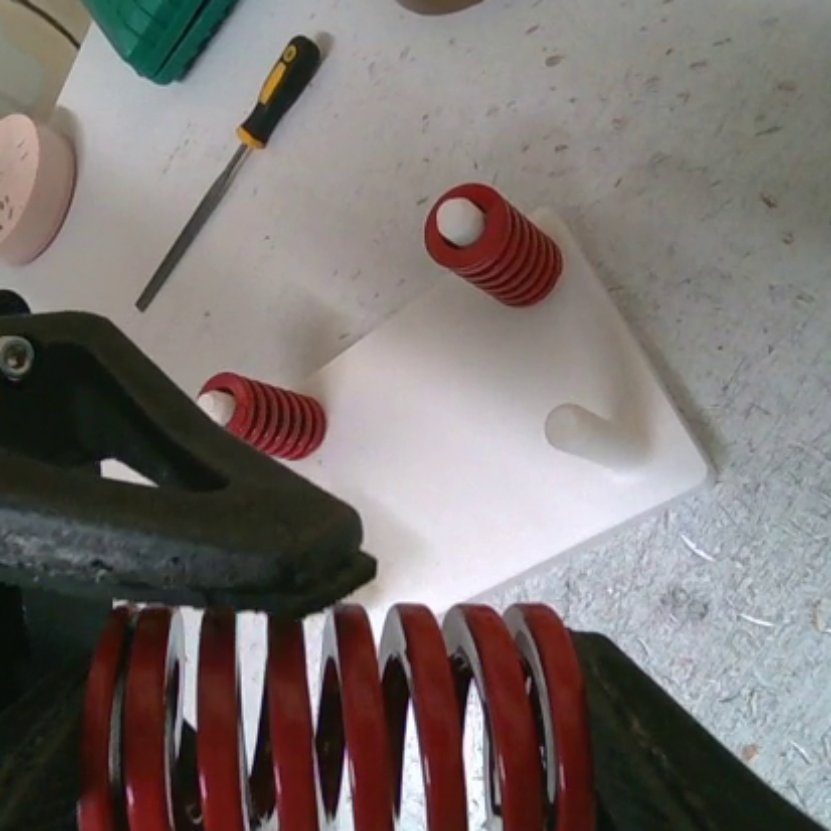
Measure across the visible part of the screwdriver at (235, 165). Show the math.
Real size ≈ 14.6 cm
Edge pixels: (168, 278), (311, 40)
Apparent size = √((311 − 168)² + (278 − 40)²) = 278 px
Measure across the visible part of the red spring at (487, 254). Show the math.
Real size ≈ 2.7 cm
Edge pixels: (471, 280), (518, 209)
Apparent size = √((518 − 471)² + (280 − 209)²) = 85 px
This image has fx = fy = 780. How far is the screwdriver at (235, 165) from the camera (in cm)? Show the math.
Distance = focal length × real size ÷ apparent size = 780 × 14.6 ÷ 278 = 41.0 cm
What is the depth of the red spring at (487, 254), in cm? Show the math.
Distance = focal length × real size ÷ apparent size = 780 × 2.7 ÷ 85 = 24.8 cm
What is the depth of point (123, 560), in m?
0.09
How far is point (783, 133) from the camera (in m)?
0.26
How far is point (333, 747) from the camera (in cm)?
8.4
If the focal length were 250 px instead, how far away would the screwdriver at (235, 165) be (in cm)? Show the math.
Distance = focal length × real size ÷ apparent size = 250 × 14.6 ÷ 278 = 13.1 cm
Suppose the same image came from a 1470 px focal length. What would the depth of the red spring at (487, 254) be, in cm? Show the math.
Distance = focal length × real size ÷ apparent size = 1470 × 2.7 ÷ 85 = 46.7 cm
